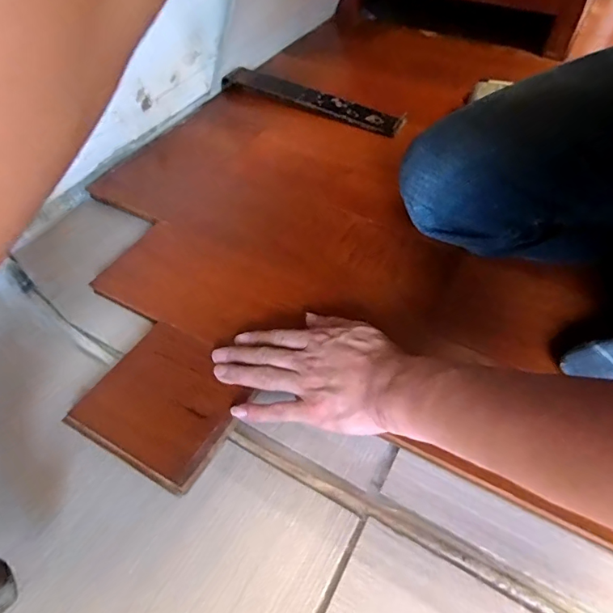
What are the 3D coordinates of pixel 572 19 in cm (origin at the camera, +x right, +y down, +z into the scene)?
(48.1, -52.0, 82.5)

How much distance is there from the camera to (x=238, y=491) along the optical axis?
1.251 ft

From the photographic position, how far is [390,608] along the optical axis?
328mm

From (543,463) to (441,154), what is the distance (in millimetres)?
302

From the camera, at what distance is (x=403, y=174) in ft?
1.571

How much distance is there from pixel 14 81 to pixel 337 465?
0.351 meters

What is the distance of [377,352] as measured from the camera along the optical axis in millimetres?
395

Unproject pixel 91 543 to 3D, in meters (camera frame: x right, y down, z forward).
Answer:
(-0.170, 0.187, 0.361)

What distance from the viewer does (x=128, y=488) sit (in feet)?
1.268

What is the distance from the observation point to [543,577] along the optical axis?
0.346 m

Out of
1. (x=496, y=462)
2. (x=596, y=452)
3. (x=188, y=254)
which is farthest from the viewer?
(x=188, y=254)

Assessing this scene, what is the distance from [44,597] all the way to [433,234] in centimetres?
46.6

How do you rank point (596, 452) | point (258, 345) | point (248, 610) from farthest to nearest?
point (258, 345) → point (248, 610) → point (596, 452)

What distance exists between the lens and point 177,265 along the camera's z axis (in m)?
0.525

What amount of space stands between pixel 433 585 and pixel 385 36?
103.0 cm

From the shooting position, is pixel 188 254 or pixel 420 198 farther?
pixel 188 254

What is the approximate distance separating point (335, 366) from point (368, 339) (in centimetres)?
4.0

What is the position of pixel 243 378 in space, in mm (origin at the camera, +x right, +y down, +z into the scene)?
(-58, 65, 415)

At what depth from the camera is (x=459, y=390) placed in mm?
303

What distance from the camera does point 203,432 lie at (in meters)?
0.399

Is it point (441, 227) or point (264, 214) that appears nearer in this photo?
point (441, 227)

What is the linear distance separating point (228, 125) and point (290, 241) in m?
0.267

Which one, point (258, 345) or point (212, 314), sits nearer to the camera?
point (258, 345)
